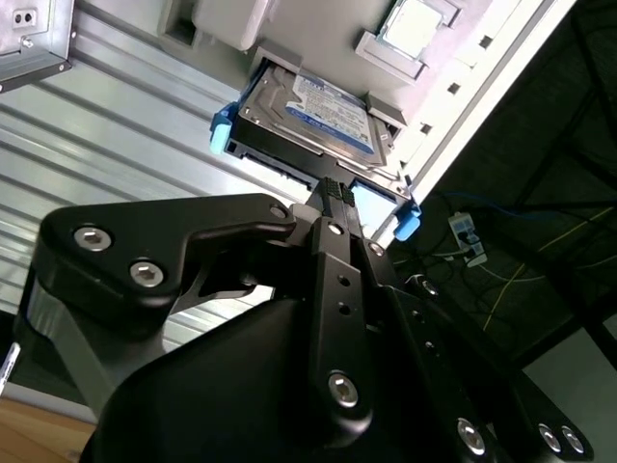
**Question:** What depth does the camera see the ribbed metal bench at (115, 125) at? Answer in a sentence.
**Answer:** The camera sees the ribbed metal bench at (115, 125) at a depth of 35.4 centimeters.

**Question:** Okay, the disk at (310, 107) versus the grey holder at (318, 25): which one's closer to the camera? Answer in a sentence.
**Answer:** Between the disk at (310, 107) and the grey holder at (318, 25), the one more in the foreground is the disk.

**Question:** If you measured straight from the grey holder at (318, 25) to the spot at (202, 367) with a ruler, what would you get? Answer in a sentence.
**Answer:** In the real scene, the grey holder at (318, 25) and the spot at (202, 367) are separated by 29.1 centimeters, point to point.

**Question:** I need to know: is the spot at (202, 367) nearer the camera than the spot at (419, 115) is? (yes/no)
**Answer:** Yes

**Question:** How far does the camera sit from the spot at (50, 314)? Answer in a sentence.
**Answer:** In this image, the depth of the spot at (50, 314) is roughly 7.4 centimeters.

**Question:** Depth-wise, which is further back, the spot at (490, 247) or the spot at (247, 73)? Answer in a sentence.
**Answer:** Depth comparison of the spot at (490, 247) and the spot at (247, 73): the farther is the spot at (490, 247).

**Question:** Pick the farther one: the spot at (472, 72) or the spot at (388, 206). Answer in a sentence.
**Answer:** Checking the spot at (472, 72) against the spot at (388, 206), the farther from the camera turns out to be the spot at (472, 72).

